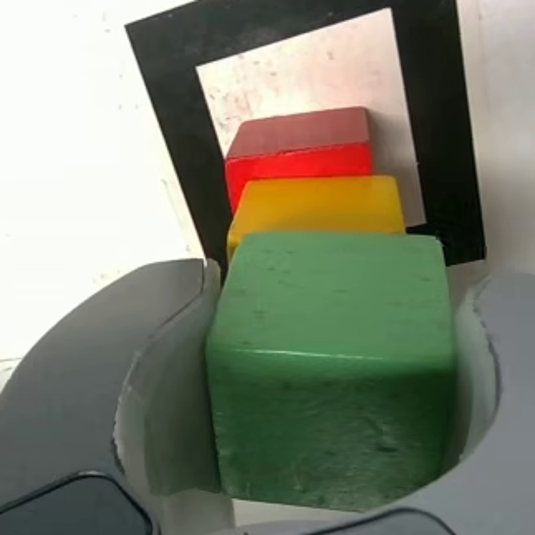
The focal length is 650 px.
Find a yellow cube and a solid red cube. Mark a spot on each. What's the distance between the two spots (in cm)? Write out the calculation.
Yellow cube: pixel (310, 202), depth ≈ 16.5 cm
Solid red cube: pixel (320, 143), depth ≈ 17.9 cm
Offset across the image ≈ 2.0 cm
Depth offset = 17.9 - 16.5 = 1.4 cm
Total distance = √(offset across the image² + depth offset²) = √(2.0² + 1.4²) = 2.4 cm
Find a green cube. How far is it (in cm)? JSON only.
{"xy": [332, 338], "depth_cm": 10.6}
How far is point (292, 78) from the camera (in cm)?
20.4
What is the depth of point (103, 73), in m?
0.212
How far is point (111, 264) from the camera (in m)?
0.250
